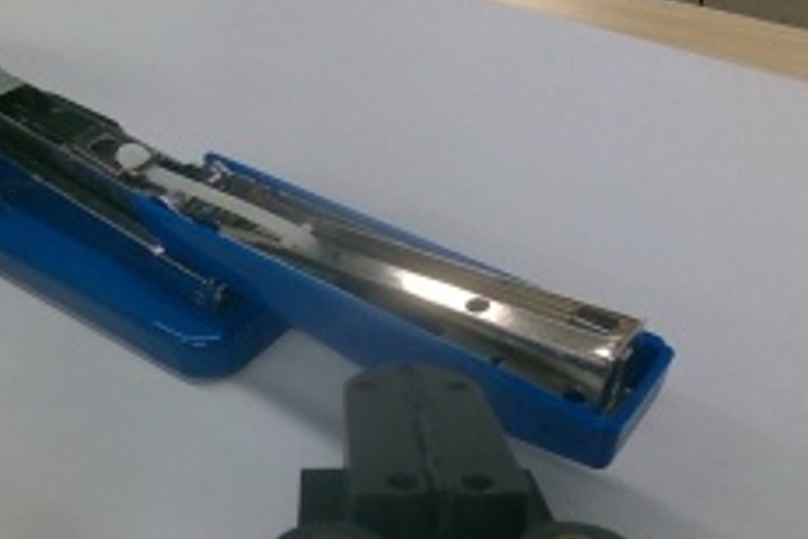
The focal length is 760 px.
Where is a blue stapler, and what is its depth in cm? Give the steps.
Location: (201, 257)
Edges: (221, 376), (300, 189)
Size in the image = sqrt((300 - 221)^2 + (376 - 189)^2) = 203 px
Real size ≈ 4.4 cm
Depth = focal length * real size / size in the image = 760 * 4.4 / 203 = 16.5 cm
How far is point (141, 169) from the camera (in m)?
0.18
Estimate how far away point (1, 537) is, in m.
0.15
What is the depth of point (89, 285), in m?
0.18
